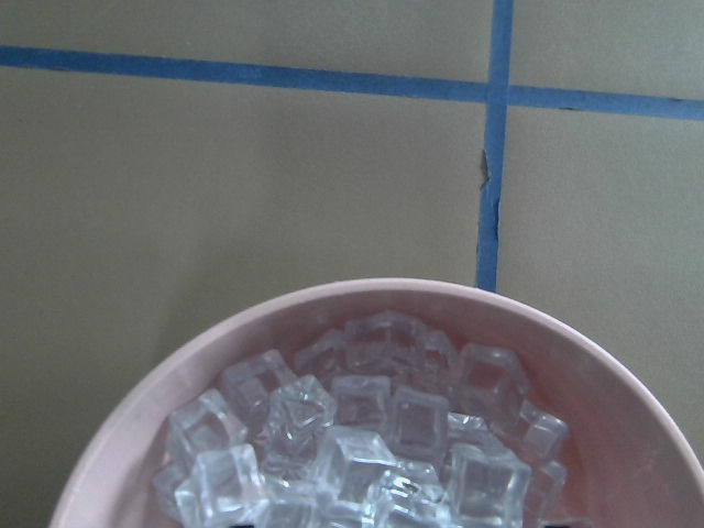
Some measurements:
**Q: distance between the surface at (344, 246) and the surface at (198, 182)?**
3.0 inches.

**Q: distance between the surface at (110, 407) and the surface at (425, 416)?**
5.9 inches.

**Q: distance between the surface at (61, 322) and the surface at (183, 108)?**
4.6 inches.

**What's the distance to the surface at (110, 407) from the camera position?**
9.4 inches.

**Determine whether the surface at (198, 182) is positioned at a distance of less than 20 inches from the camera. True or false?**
True.

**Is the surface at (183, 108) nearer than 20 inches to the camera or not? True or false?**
True.

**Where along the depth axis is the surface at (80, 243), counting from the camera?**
9.5 inches.

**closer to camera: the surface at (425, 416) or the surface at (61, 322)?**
The surface at (425, 416).

